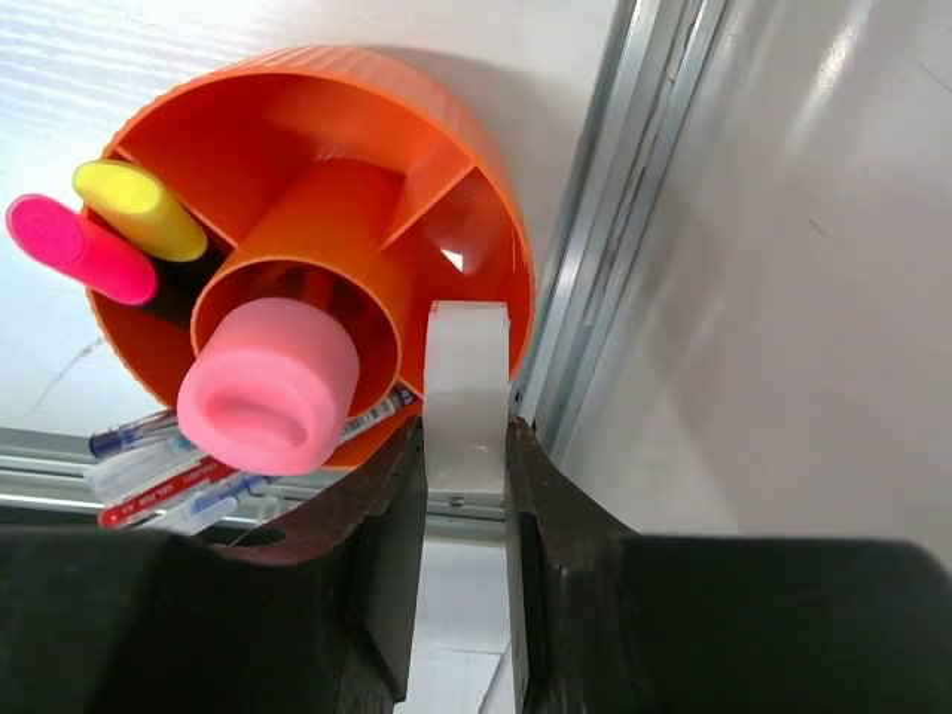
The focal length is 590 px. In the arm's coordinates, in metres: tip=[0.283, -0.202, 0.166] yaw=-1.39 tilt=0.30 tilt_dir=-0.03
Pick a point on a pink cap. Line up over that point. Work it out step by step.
Pink cap: at (265, 394)
Where the gripper would land: (466, 427)
Error right in the image ≈ -0.049 m
Error up in the image ≈ 0.012 m
Image right, in the arm's axes = (cos(yaw), sin(yaw)) = (cos(-1.39), sin(-1.39)) = (0.180, -0.984)
Image up, in the arm's axes = (-sin(yaw), cos(yaw)) = (0.984, 0.180)
Move = error right × image right + error up × image up = -0.049 × (0.180, -0.984) + 0.012 × (0.984, 0.180) = (0.003, 0.050) m
New position = tip + move = (0.283, -0.202) + (0.003, 0.050) = (0.286, -0.152) m
Length of the move = √(0.003² + 0.050²) = 0.050 m
Lined up before the move (within 0.02 m)? 0.050 ≥ 0.02, so no
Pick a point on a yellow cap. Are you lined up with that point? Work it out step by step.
Yellow cap: at (116, 189)
Where the gripper would land: (466, 427)
Error right in the image ≈ -0.095 m
Error up in the image ≈ 0.048 m
Image right, in the arm's axes = (cos(yaw), sin(yaw)) = (cos(-1.39), sin(-1.39)) = (0.180, -0.984)
Image up, in the arm's axes = (-sin(yaw), cos(yaw)) = (0.984, 0.180)
Move = error right × image right + error up × image up = -0.095 × (0.180, -0.984) + 0.048 × (0.984, 0.180) = (0.030, 0.102) m
New position = tip + move = (0.283, -0.202) + (0.030, 0.102) = (0.313, -0.100) m
Length of the move = √(0.030² + 0.102²) = 0.106 m
Lined up (within 0.02 m)? 0.106 ≥ 0.02, so no
